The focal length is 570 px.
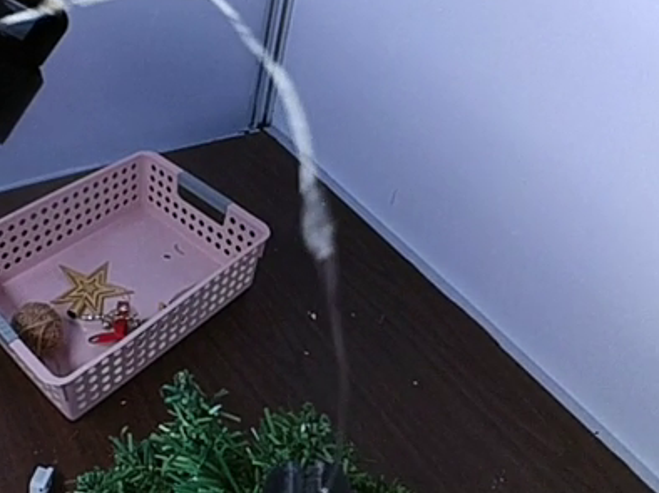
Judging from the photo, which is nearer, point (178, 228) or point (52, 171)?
point (178, 228)

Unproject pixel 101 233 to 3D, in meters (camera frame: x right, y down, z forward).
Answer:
(-0.279, -0.013, 0.658)

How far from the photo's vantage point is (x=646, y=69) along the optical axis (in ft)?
1.576

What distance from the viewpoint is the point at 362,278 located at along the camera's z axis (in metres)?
0.716

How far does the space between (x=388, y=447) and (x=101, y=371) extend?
0.925 ft

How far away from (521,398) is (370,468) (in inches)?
8.31

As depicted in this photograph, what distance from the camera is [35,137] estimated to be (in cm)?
72.2

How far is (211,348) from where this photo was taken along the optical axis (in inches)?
22.92

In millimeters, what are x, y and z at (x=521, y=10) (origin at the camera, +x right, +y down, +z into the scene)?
(215, -254, 563)

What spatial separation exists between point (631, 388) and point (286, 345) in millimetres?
401

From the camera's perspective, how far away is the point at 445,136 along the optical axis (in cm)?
69.9

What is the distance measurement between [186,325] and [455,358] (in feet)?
1.011

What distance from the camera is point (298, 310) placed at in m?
0.650

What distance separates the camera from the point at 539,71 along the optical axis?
572mm

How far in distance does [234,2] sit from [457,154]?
410 millimetres

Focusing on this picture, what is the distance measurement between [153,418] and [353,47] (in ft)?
1.834

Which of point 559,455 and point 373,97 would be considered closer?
point 559,455

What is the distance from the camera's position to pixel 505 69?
0.604 metres

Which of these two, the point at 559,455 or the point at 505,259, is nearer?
the point at 559,455

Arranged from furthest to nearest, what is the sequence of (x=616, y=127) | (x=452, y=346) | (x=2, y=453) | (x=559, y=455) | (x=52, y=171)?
(x=52, y=171) > (x=452, y=346) > (x=559, y=455) > (x=616, y=127) > (x=2, y=453)

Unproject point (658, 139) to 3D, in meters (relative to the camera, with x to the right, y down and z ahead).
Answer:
(0.328, -0.098, 0.493)

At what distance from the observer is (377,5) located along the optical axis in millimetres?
715

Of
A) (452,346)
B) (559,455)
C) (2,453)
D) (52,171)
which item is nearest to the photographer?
(2,453)
